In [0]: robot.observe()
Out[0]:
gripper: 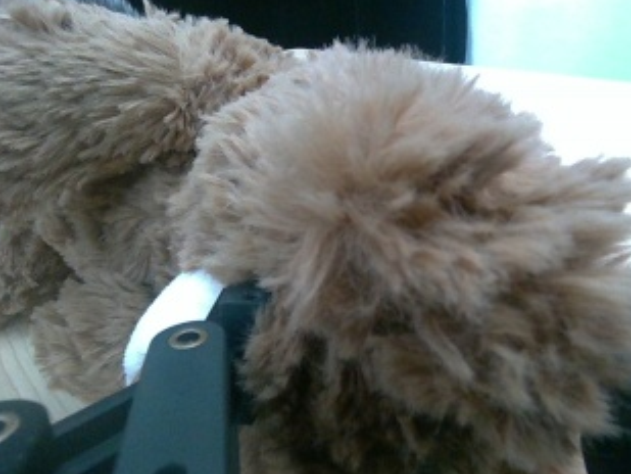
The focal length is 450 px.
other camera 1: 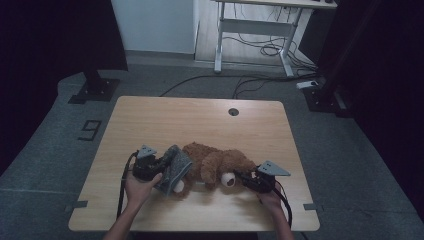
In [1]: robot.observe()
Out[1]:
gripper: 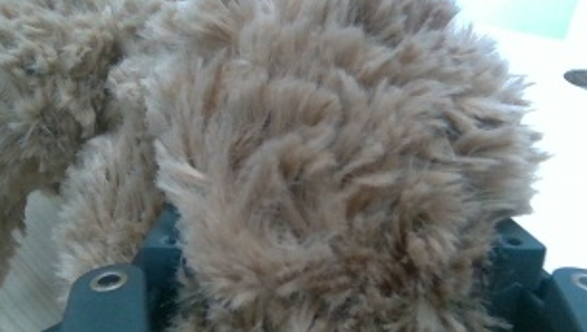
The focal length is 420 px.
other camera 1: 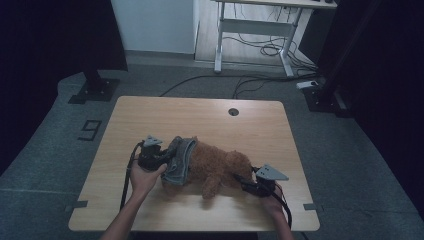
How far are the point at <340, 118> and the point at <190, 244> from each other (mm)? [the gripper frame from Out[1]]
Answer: 34 mm
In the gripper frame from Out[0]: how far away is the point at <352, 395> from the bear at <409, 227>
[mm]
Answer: 27 mm
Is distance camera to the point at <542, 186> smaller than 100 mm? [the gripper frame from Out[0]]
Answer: Yep
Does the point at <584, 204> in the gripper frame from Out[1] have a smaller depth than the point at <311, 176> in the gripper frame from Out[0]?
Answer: Nope
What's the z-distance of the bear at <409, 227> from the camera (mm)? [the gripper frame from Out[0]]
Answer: 67 mm
